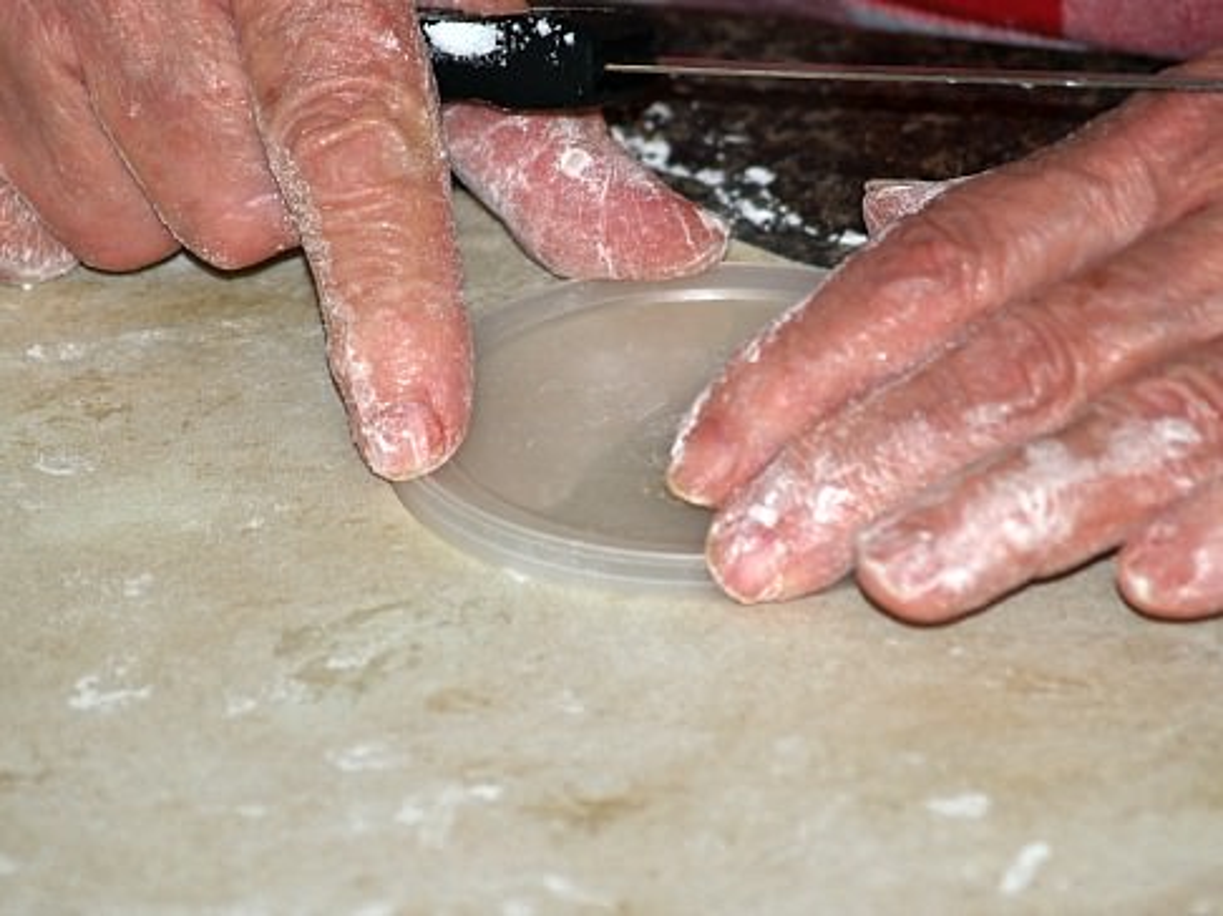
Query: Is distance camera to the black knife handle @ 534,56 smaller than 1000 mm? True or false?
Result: True.
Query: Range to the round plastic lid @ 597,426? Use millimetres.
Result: 730
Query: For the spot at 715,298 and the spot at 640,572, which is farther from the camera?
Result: spot at 715,298
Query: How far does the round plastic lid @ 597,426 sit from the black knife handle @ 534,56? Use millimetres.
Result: 93
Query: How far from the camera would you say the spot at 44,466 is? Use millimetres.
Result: 735
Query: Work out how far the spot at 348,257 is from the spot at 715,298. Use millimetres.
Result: 113
